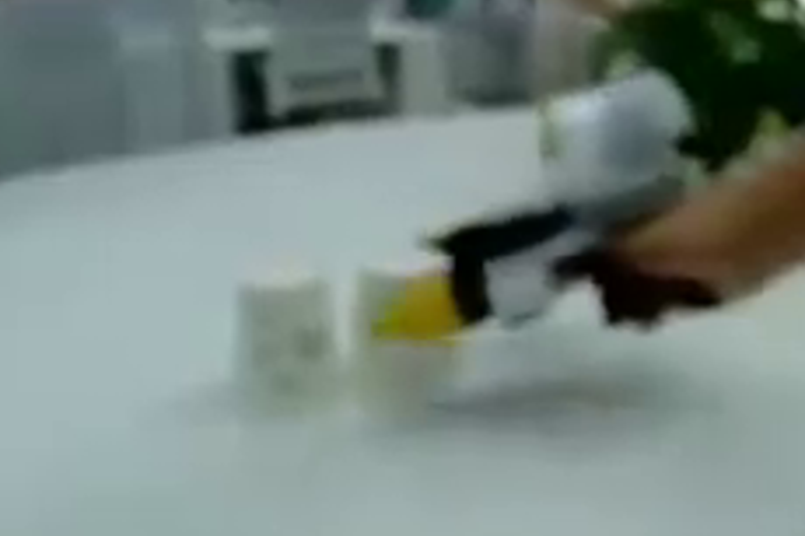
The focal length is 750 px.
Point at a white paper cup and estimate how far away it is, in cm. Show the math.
Pixel: (281, 345)
Edge pixels: (236, 339), (334, 339)
Size in the image = 334 - 236 = 98 px
True size: about 5.6 cm
Distance = focal length * true size / size in the image = 750 * 5.6 / 98 = 42.9 cm
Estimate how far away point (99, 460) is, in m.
0.362
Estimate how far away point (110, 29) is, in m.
0.954
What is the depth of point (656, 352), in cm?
53.0
